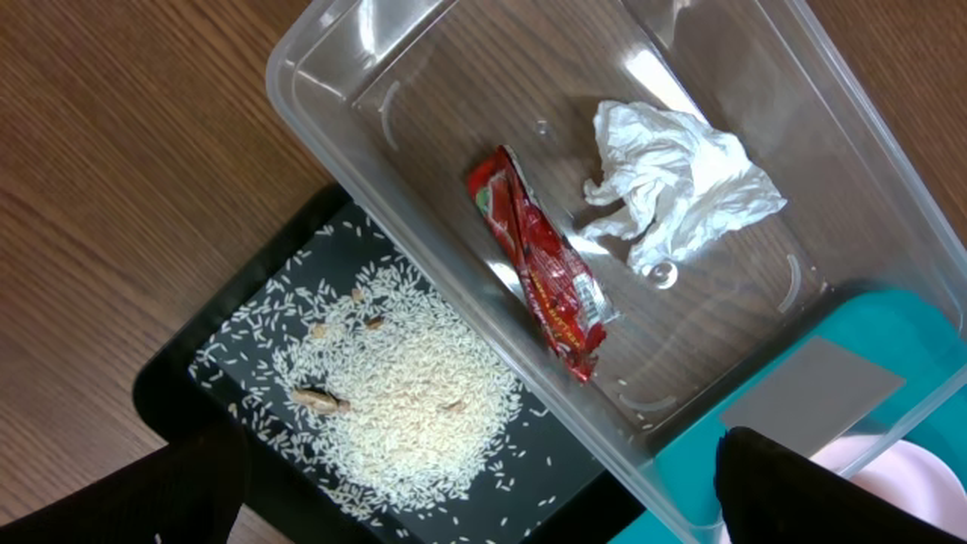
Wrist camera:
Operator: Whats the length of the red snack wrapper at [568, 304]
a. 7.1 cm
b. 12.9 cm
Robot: b
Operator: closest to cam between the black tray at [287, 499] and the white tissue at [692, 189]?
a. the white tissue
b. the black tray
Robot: a
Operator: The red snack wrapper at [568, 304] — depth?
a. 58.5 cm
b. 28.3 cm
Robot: b
